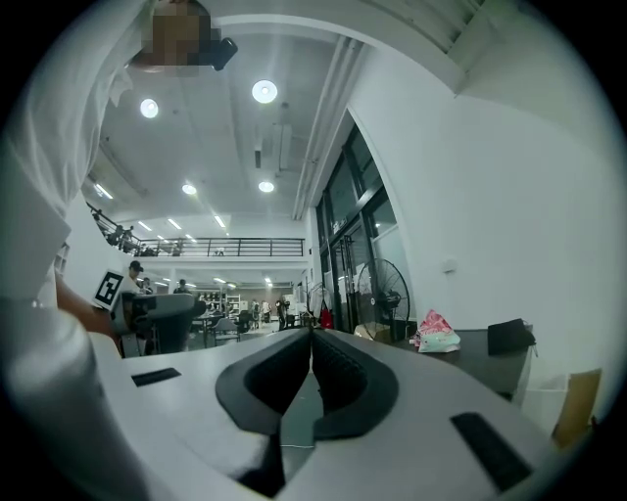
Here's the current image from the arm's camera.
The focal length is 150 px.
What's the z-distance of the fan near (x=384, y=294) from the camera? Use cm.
I'd estimate 126.3 cm.
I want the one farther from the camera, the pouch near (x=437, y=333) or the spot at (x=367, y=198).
The spot at (x=367, y=198) is further.
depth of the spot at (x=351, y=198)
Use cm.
Roughly 329.3 cm from the viewpoint.
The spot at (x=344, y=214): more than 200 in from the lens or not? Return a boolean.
False
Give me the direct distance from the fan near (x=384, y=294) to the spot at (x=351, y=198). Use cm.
~266.5 cm
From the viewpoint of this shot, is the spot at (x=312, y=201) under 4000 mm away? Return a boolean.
False
